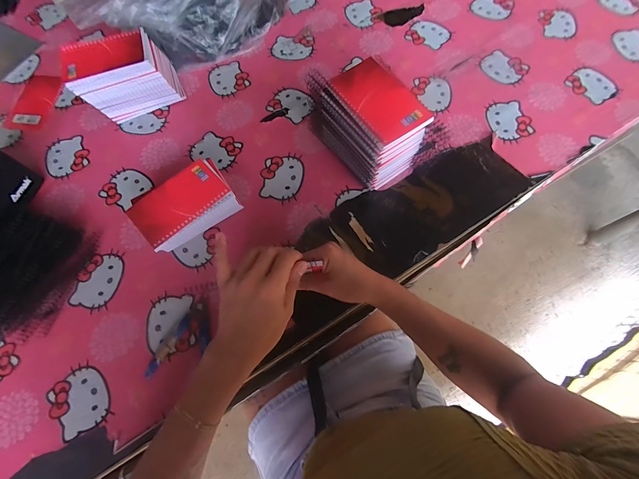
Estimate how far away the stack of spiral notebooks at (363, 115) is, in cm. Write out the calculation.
Opposite edges: (311, 73), (406, 170)
Actual size ≈ 20.4 cm
Size in pixels = √((406 - 311)² + (170 - 73)²) = 136 px
Focal length ≈ 310 px
Depth = focal length × actual size / size in pixels = 310 × 20.4 / 136 = 46.5 cm
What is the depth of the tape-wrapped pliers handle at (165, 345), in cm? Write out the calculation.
Opposite edges: (189, 314), (145, 375)
Actual size ≈ 10.1 cm
Size in pixels = √((189 - 145)² + (375 - 314)²) = 75 px
Depth = focal length × actual size / size in pixels = 310 × 10.1 / 75 = 41.7 cm
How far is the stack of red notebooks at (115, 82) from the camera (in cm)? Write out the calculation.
Opposite edges: (71, 92), (166, 57)
Actual size ≈ 17.6 cm
Size in pixels = √((166 - 71)² + (92 - 57)²) = 101 px
Depth = focal length × actual size / size in pixels = 310 × 17.6 / 101 = 54.0 cm
